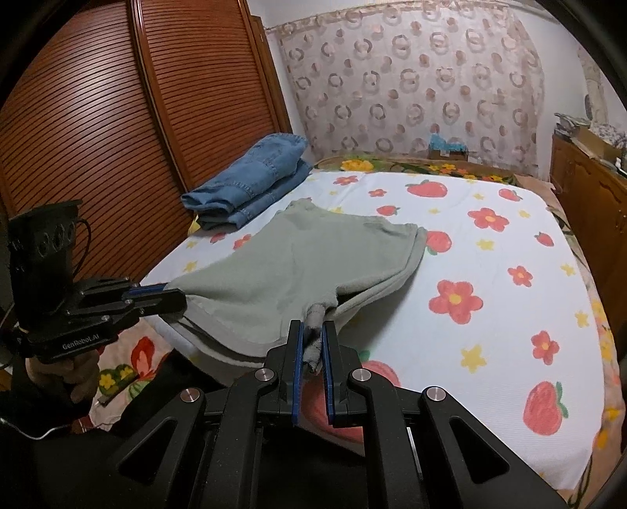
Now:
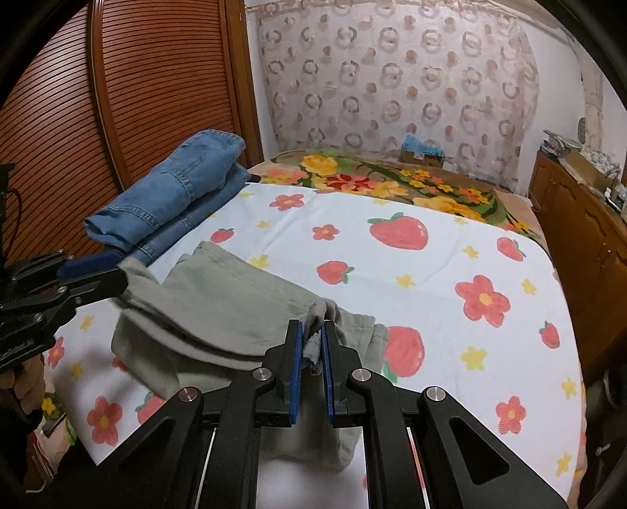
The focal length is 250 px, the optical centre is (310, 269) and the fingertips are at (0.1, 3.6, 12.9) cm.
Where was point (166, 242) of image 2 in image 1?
[259, 208]
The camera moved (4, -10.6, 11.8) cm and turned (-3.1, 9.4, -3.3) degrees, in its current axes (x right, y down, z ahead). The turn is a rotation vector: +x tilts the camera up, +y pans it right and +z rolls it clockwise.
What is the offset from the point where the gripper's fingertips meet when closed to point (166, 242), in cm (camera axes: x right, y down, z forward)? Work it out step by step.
Same point in image 1: (259, 208)
Lens distortion: large, but it mostly cancels out here
Corrected for the turn = (259, 208) rotated by (3.1, -9.4, 3.3) degrees = (218, 186)
Parallax in y = 186 − 242 = -56 px
Pixels from centre = 186 − 269 = -83 px
Depth = (focal length × move down − pixels from centre × move ahead) ÷ parallax = (250 × (-10.6) − (-83) × 11.8) ÷ (-56) = (-2650 − (-979.4)) ÷ (-56) = -1670.6 ÷ (-56) = 29.8 cm
Right of the camera ≈ -19.6 cm
Down from the camera ≈ -3.7 cm
From the fingertips = (right, down, depth) − fingertips = (-19.6, -3.7, 29.8) − (0.1, 3.6, 12.9) = (-19.7, -7.3, 16.9) cm
Would the fingertips close on that exact spot? no
